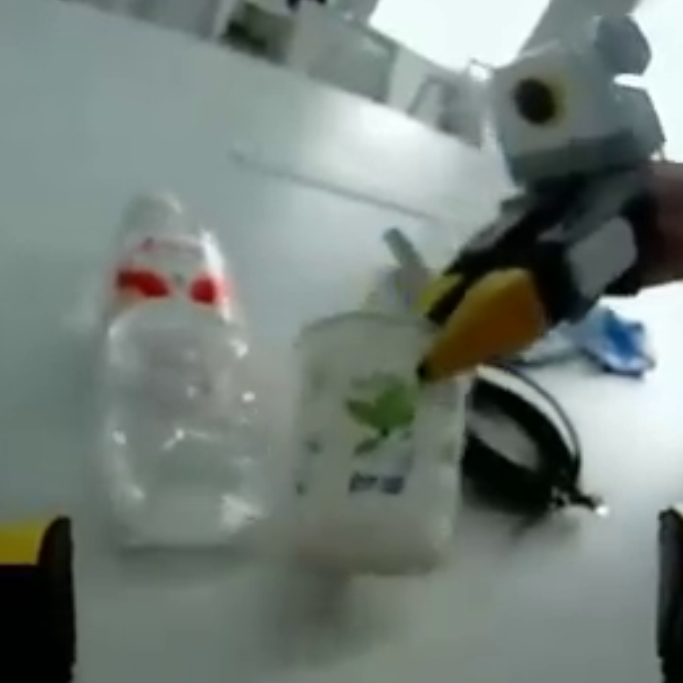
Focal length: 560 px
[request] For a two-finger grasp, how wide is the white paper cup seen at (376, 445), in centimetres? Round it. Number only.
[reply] 6
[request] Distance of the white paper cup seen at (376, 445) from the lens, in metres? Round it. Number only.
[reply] 0.18
